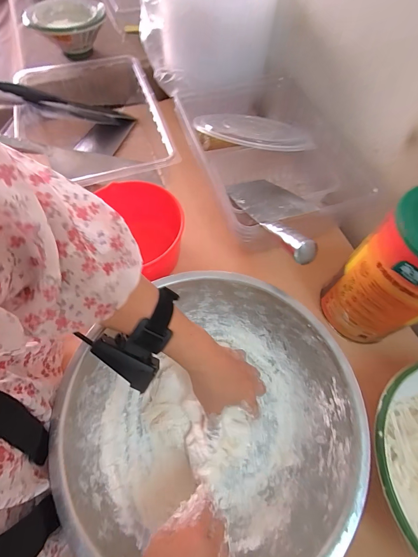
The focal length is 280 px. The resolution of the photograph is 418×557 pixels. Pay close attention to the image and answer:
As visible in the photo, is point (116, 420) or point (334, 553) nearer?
point (334, 553)

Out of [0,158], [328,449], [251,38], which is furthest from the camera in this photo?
[251,38]

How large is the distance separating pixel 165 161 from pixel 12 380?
397 mm

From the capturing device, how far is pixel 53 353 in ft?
1.232

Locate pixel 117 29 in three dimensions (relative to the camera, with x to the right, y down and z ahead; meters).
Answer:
(-0.270, -0.732, 0.815)

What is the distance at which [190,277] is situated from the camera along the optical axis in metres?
0.394

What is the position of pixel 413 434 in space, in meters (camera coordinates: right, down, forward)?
(0.241, 0.184, 0.328)

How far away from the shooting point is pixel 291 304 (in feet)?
1.219

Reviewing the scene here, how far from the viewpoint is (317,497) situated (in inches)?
12.19

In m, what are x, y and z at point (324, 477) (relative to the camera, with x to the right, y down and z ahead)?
(0.133, 0.230, 0.320)

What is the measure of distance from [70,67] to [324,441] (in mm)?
883

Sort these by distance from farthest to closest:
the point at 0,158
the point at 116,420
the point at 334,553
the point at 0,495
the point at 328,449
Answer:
1. the point at 116,420
2. the point at 328,449
3. the point at 334,553
4. the point at 0,495
5. the point at 0,158

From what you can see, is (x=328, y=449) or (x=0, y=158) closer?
(x=0, y=158)

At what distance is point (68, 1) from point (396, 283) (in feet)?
3.230

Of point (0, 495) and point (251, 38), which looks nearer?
point (0, 495)

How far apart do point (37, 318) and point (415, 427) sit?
42.3 cm

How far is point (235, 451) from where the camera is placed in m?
0.342

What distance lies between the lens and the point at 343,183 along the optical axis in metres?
0.516

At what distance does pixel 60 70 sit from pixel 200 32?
334 mm

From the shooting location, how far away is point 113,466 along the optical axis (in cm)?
34.8

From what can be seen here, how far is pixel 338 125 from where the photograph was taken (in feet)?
1.767

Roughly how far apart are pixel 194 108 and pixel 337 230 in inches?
16.25

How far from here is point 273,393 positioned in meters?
0.420
